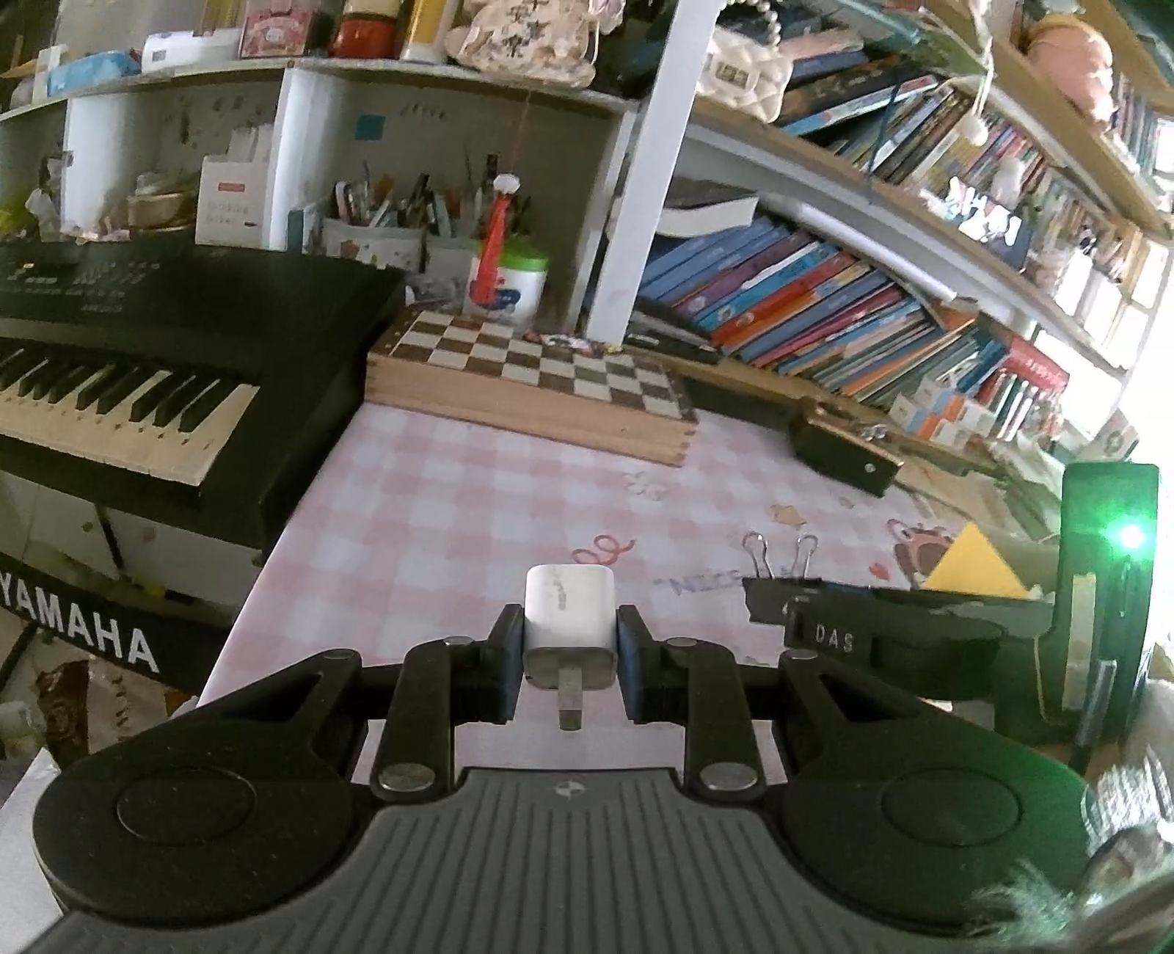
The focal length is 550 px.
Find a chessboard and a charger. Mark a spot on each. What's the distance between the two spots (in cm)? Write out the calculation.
Chessboard: at (450, 365), depth ≈ 44.5 cm
Charger: at (569, 643), depth ≈ 12.7 cm
Difference across the image ≈ 17.0 cm
Depth difference = 44.5 - 12.7 = 31.8 cm
Straight-line distance = √(difference across the image² + depth difference²) = √(17.0² + 31.8²) = 36.1 cm
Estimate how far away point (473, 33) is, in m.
0.37
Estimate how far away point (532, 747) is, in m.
0.24
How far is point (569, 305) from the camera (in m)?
0.63
